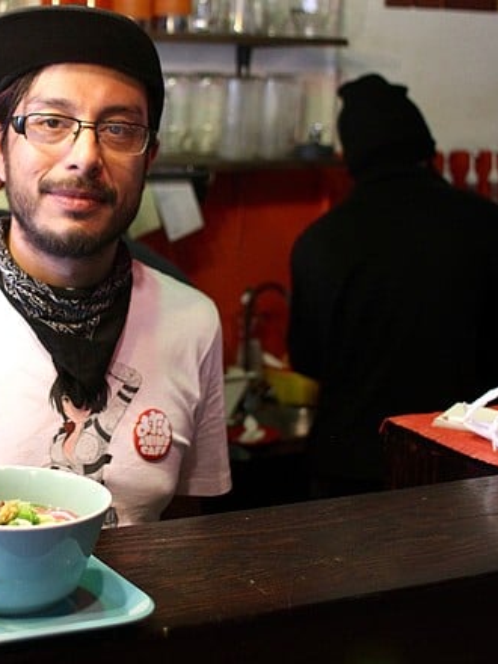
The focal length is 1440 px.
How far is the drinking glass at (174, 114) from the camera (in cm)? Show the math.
Edges: (177, 73), (173, 154)
Actual size ~ 23.9 cm
Size in the image = sqrt((177 - 173)**2 + (154 - 73)**2) = 81 px
Distance from the camera = focal length * actual size / size in the image = 1440 * 23.9 / 81 = 424.9 cm
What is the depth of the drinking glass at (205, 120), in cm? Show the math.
Edges: (210, 74), (203, 155)
Actual size ~ 24.6 cm
Size in the image = sqrt((210 - 203)**2 + (155 - 74)**2) = 81 px
Distance from the camera = focal length * actual size / size in the image = 1440 * 24.6 / 81 = 437.3 cm
